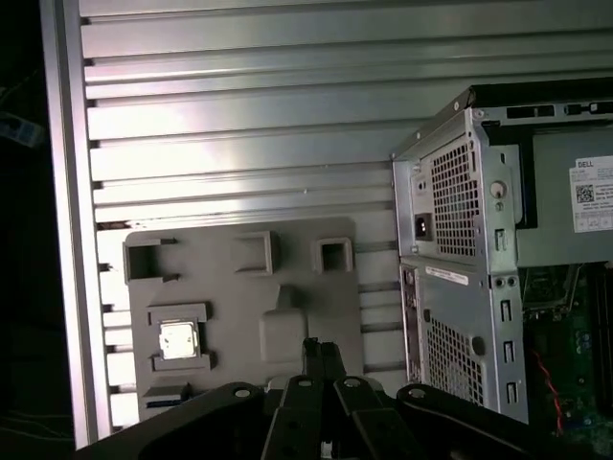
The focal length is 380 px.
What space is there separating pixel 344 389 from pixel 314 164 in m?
0.286

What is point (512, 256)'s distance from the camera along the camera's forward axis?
201 mm

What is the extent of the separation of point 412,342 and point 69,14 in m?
0.449

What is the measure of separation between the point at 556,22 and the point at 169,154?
404mm

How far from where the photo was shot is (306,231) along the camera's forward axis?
0.364 m

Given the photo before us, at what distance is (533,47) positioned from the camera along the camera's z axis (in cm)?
37.3

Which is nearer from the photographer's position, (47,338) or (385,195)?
(385,195)

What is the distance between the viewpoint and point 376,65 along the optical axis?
0.371 metres

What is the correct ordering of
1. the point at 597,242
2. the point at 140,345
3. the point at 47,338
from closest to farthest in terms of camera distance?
1. the point at 597,242
2. the point at 140,345
3. the point at 47,338

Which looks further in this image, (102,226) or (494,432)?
(102,226)

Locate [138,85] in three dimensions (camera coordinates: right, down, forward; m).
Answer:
(-0.161, -0.147, 0.365)

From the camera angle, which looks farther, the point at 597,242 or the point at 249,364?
the point at 249,364

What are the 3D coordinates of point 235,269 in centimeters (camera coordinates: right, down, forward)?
(-6.6, 3.1, 36.1)

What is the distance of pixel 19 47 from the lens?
46.41 inches

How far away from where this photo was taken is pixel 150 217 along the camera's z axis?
368 mm

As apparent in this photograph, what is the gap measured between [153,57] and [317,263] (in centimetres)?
25.5

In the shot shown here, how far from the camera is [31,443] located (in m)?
1.183

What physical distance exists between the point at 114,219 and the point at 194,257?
8.8 centimetres

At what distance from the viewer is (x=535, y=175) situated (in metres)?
0.217

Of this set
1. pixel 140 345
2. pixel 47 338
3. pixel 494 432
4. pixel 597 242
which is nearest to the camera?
pixel 494 432

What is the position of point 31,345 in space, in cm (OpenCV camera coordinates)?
(-85.9, 34.0, 117.8)

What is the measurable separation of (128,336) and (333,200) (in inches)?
9.41

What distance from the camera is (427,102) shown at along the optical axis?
0.372 m
